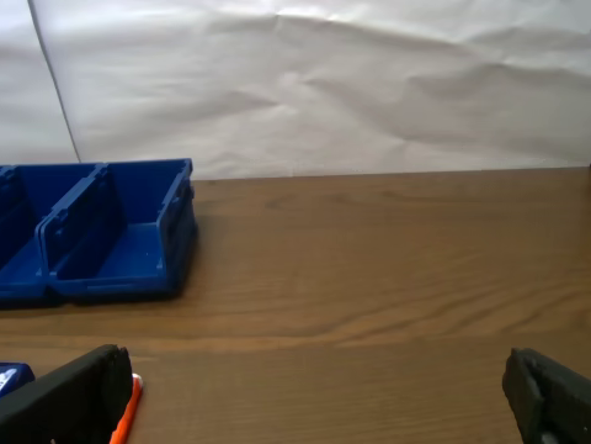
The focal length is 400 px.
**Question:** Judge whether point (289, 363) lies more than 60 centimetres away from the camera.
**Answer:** no

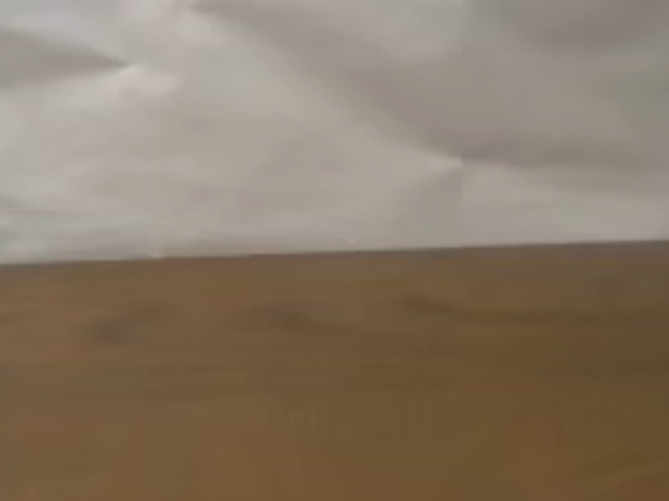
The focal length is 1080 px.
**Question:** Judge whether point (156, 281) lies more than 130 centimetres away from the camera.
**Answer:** no

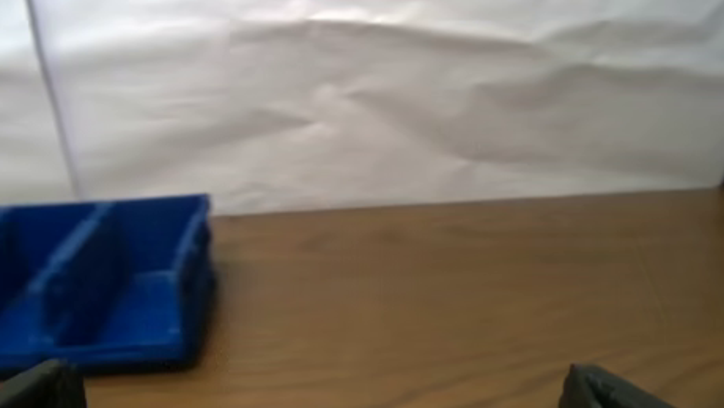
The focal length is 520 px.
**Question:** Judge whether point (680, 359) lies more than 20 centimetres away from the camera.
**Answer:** yes

